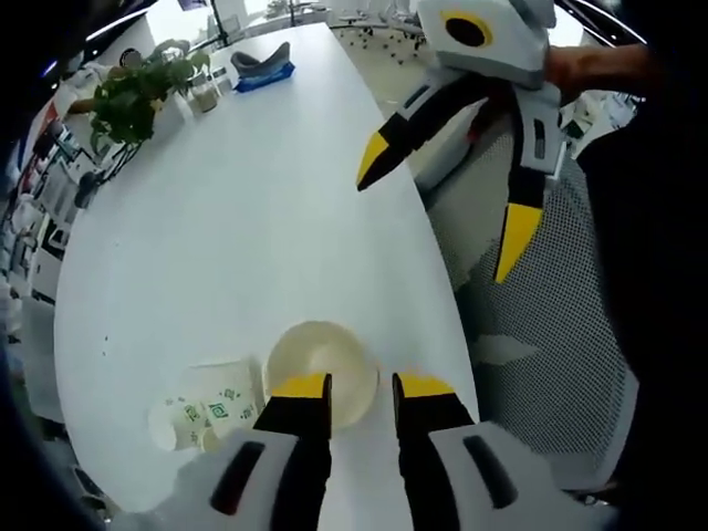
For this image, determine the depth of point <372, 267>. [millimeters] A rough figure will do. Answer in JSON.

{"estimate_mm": 273}

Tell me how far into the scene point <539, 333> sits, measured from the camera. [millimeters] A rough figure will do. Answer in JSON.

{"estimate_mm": 183}

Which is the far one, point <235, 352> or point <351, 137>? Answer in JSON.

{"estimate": "point <351, 137>"}

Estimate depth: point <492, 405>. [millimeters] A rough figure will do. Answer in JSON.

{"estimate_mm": 220}

